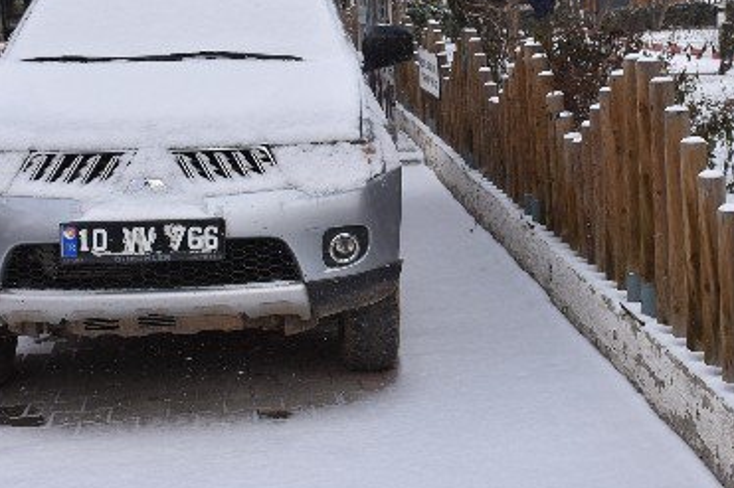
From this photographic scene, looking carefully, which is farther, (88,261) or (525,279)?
(525,279)

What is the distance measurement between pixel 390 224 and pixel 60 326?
4.18ft

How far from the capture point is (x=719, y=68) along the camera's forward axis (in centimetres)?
1812

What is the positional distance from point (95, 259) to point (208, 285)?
0.40 m

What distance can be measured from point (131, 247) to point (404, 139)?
8907 mm

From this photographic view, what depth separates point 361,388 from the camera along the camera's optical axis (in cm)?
543

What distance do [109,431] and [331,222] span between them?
1095 millimetres

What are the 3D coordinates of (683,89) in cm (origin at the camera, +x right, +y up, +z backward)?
(222, 108, -944)

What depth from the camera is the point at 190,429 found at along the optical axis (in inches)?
197

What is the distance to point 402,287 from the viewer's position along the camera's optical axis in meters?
7.13

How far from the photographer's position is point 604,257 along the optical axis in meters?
5.83

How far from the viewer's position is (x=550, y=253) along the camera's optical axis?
6.56 meters

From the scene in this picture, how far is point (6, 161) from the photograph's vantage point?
5.02 m

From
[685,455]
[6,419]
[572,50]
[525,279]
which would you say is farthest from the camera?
[572,50]

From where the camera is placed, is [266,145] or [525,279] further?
[525,279]

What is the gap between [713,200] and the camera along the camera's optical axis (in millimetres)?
4167

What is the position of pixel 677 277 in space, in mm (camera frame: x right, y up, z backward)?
(1057, -115, -4605)

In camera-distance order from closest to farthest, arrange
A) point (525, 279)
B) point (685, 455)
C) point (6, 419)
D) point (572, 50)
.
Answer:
point (685, 455) → point (6, 419) → point (525, 279) → point (572, 50)

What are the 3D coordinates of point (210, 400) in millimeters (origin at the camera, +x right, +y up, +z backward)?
(-604, -604, -5364)

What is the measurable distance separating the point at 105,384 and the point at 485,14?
8.17 metres

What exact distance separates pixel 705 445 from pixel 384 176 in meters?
1.65

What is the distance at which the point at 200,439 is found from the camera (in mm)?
4881

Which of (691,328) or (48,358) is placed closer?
(691,328)
